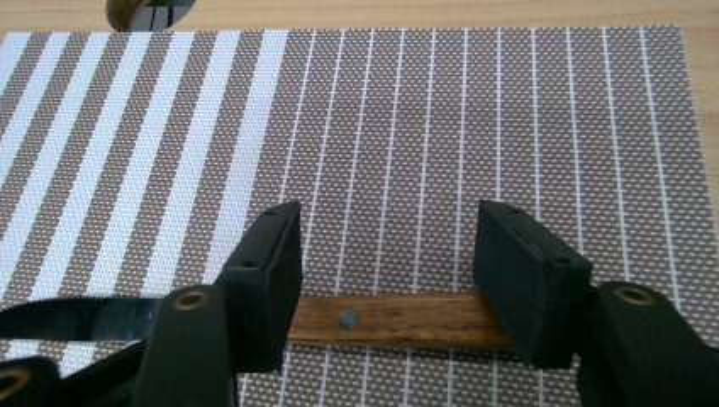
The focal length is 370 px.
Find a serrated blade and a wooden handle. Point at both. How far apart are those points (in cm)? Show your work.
Serrated blade: at (77, 314), depth ≈ 13.0 cm
Wooden handle: at (399, 319), depth ≈ 10.8 cm
Offset in the image plane ≈ 11.2 cm
Depth offset = 13.0 − 10.8 = 2.2 cm
Total distance = √(offset in the image plane² + depth offset²) = √(11.2² + 2.2²) = 11.4 cm
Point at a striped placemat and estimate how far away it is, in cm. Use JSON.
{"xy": [382, 128], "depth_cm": 14.1}
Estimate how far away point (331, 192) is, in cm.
13.5
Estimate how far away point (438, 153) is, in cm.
13.4
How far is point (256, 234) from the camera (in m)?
0.08
